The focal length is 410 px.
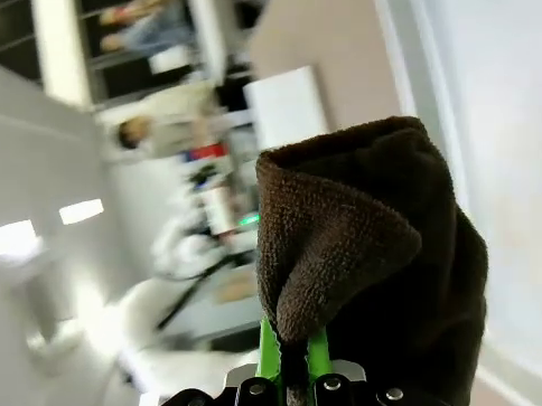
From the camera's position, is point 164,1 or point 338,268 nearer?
point 338,268

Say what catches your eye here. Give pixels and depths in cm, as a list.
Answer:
- cloth [368,235]: 11.7 cm

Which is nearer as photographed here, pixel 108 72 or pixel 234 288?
pixel 234 288

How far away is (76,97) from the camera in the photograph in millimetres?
4996

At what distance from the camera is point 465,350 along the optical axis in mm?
134

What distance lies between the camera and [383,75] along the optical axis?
1.276ft

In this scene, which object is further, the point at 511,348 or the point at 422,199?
the point at 511,348

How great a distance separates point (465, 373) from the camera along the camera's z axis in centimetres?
13.4

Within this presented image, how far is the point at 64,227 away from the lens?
3782 mm

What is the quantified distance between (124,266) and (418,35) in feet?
18.453

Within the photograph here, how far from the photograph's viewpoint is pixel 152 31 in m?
3.788

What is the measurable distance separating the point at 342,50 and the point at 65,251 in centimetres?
386.7

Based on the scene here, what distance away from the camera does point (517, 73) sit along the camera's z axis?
0.697 ft

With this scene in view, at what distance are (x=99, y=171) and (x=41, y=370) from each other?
10.972 feet

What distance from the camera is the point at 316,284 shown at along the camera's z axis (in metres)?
0.121

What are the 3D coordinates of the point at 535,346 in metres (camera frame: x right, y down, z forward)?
(0.197, 0.105, 0.246)

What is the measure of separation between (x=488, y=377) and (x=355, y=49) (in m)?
0.359

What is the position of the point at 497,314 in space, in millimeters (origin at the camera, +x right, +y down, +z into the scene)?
(185, 90, 289)
